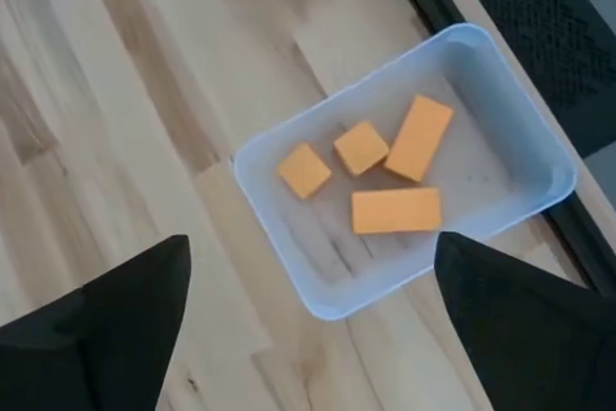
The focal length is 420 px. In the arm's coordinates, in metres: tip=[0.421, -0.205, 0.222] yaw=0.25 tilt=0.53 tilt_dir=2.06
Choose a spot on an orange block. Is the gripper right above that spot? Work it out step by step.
Orange block: at (428, 119)
Going straight down, the gripper lands at: (326, 249)
Offset right in the image ≈ 0.078 m
Offset up in the image ≈ 0.095 m
Image right, in the arm's axes = (cos(yaw), sin(yaw)) = (cos(0.25), sin(0.25)) = (0.969, 0.247)
Image up, in the arm's axes = (-sin(yaw), cos(yaw)) = (-0.247, 0.969)
Move = offset right × image right + offset up × image up = 0.078 × (0.969, 0.247) + 0.095 × (-0.247, 0.969) = (0.052, 0.111) m
Goal = tip + move = (0.421, -0.205) + (0.052, 0.111) = (0.473, -0.094) m
Distance to move = √(0.052² + 0.111²) = 0.123 m
Lined up (within 0.02 m)? 0.123 ≥ 0.02, so no
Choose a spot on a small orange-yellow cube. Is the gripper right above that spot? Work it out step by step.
Small orange-yellow cube: at (304, 171)
Going straight down, the gripper lands at: (326, 249)
Offset right in the image ≈ -0.015 m
Offset up in the image ≈ 0.056 m
Image right, in the arm's axes = (cos(yaw), sin(yaw)) = (cos(0.25), sin(0.25)) = (0.969, 0.247)
Image up, in the arm's axes = (-sin(yaw), cos(yaw)) = (-0.247, 0.969)
Move = offset right × image right + offset up × image up = -0.015 × (0.969, 0.247) + 0.056 × (-0.247, 0.969) = (-0.028, 0.051) m
Goal = tip + move = (0.421, -0.205) + (-0.028, 0.051) = (0.393, -0.154) m
Distance to move = √((-0.028)² + 0.051²) = 0.058 m
Lined up (within 0.02 m)? 0.058 ≥ 0.02, so no
